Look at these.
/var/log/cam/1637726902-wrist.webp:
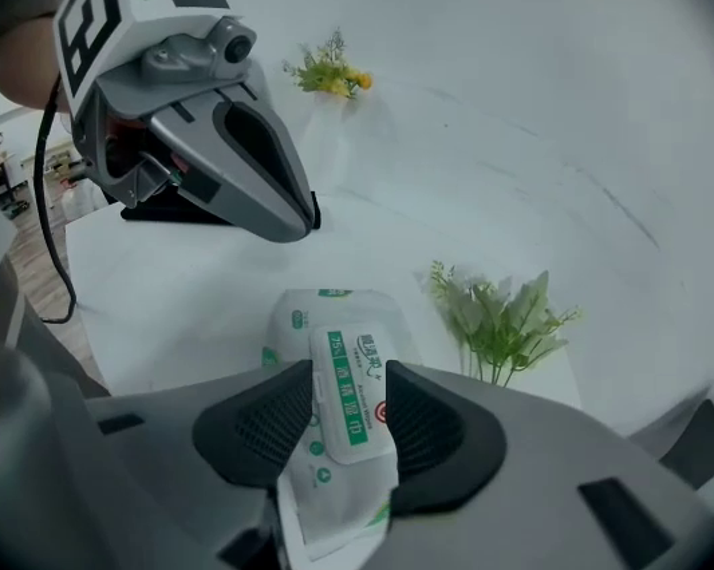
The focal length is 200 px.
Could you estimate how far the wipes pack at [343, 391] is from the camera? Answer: 4.9 in.
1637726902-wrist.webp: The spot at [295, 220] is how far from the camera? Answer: 4.3 in.
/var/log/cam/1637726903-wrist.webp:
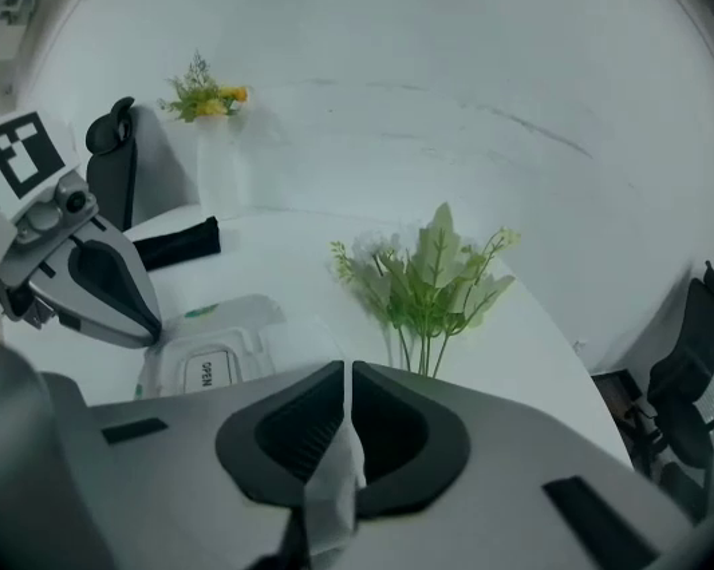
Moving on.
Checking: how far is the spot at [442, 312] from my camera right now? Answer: 6.5 in.
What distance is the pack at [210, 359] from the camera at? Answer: 4.3 in.
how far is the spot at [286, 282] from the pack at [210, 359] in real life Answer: 6.0 in.
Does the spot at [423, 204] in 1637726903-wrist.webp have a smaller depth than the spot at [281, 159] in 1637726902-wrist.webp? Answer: No.
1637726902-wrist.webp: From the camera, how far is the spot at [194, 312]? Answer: 6.7 in.
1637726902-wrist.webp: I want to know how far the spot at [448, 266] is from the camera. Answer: 14.8 in.
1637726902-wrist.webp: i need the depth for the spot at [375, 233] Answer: 15.4 in.
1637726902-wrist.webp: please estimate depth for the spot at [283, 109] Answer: 17.5 in.
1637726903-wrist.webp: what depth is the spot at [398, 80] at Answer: 11.6 in.
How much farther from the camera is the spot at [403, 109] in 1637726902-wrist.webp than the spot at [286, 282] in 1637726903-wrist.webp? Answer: 4.2 in.
